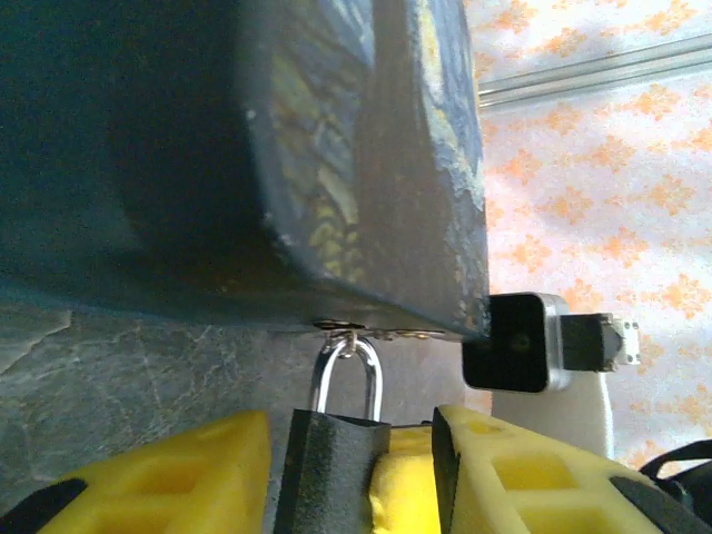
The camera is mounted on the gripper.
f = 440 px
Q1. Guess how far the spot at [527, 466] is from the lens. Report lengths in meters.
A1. 0.070 m

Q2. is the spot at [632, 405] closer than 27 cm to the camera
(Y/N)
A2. N

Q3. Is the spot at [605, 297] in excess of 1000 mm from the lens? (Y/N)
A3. N

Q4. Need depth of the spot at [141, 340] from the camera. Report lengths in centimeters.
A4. 11.1 cm

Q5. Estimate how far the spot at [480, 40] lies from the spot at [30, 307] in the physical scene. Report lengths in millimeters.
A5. 674 mm

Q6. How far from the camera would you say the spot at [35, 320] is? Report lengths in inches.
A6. 3.4 in

